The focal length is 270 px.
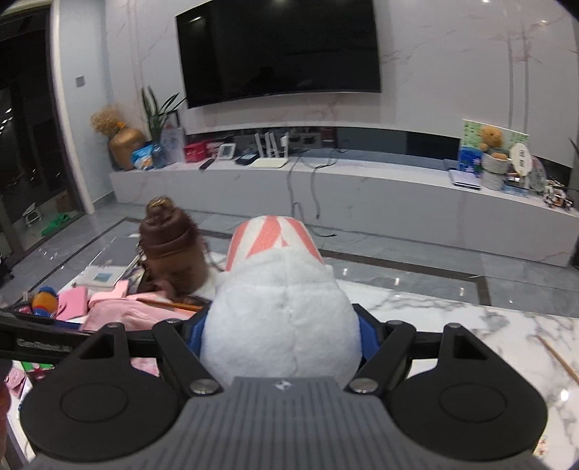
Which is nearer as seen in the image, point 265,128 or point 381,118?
point 381,118

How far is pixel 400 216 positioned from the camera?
1.204 metres

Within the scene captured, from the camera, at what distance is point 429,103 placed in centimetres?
107.3

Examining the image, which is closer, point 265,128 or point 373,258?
point 373,258

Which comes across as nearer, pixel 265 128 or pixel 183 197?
pixel 265 128

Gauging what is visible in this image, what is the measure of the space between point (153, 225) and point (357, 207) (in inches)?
41.41

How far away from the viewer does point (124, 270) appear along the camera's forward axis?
523 mm

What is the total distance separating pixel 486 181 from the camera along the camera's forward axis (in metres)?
1.015

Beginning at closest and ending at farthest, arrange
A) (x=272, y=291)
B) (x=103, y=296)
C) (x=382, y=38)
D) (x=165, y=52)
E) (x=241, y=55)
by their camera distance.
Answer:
(x=272, y=291), (x=103, y=296), (x=382, y=38), (x=241, y=55), (x=165, y=52)

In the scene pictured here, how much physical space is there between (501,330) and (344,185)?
1027 millimetres

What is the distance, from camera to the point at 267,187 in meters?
1.435

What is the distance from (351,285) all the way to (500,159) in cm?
108.1

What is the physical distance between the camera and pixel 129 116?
190.2cm

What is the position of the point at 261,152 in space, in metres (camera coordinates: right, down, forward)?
(-0.137, -0.535, 1.527)

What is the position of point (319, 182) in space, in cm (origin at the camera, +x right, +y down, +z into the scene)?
(16.8, -30.0, 129.5)

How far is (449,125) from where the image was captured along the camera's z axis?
1085 mm

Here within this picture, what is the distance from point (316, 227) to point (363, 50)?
0.944m

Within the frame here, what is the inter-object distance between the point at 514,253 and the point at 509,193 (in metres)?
0.304

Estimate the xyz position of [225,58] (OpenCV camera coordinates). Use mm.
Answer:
(-339, -1054, 1256)

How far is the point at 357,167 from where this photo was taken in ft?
4.247

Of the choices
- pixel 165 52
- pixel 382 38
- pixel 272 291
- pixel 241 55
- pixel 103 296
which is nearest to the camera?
pixel 272 291

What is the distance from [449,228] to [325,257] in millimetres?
621

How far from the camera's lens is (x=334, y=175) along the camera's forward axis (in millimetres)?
1243
